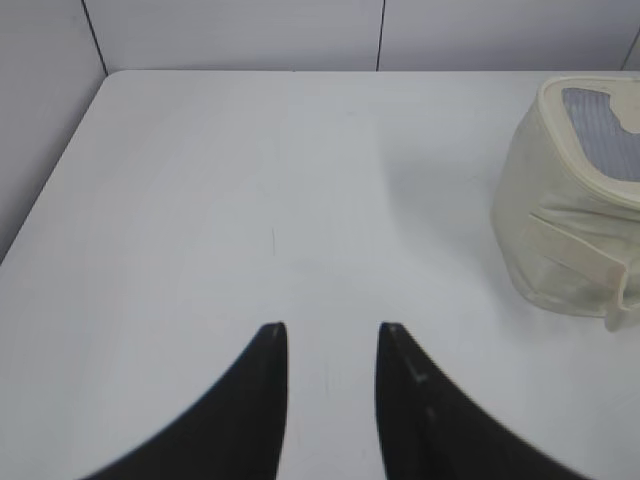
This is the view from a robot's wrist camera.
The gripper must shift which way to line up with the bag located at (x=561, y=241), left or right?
right

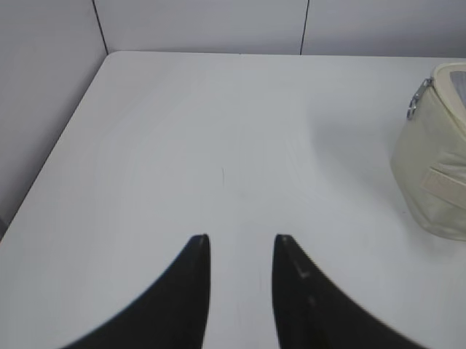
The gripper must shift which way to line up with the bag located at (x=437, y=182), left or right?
right

